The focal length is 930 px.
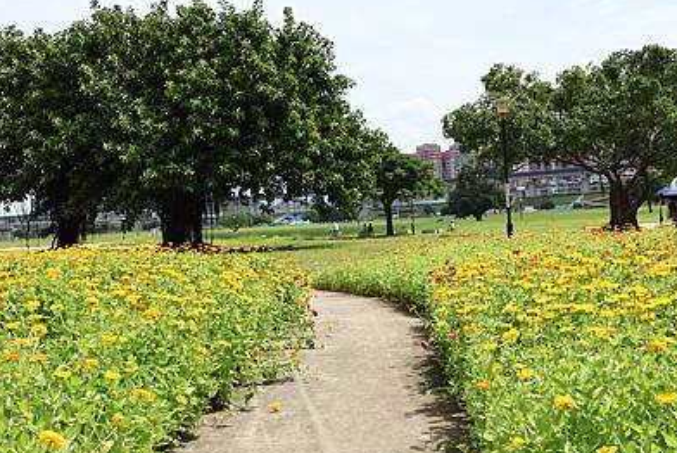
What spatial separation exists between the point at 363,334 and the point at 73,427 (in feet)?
23.1

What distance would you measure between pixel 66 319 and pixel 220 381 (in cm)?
118

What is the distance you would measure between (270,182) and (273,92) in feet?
9.76

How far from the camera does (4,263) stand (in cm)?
1023

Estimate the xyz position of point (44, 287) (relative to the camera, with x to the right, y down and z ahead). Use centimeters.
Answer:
(-232, 48, 734)

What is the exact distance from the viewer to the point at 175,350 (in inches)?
229

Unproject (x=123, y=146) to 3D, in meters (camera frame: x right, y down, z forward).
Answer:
(-6.02, -2.25, 25.87)

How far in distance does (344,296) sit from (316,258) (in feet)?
29.1

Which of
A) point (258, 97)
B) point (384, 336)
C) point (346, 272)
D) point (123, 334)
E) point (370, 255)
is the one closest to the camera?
point (123, 334)

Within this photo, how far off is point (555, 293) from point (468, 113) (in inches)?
1141

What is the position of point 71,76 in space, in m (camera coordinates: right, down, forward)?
(-8.28, -4.64, 28.61)

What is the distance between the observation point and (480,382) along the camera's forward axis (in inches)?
198

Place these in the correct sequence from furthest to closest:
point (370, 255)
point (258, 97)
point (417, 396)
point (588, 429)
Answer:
point (258, 97), point (370, 255), point (417, 396), point (588, 429)

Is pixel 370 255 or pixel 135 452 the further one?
pixel 370 255

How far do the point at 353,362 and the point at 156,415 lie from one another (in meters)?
4.31

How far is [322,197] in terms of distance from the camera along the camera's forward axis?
104 ft

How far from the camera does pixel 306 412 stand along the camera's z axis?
6980 mm

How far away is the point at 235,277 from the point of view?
8.89 m

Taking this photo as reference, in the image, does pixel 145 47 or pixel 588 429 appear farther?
pixel 145 47

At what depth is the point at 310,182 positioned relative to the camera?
28848mm

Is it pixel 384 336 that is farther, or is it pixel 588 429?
pixel 384 336

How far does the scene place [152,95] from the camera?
27532 mm

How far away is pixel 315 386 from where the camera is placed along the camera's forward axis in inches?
311
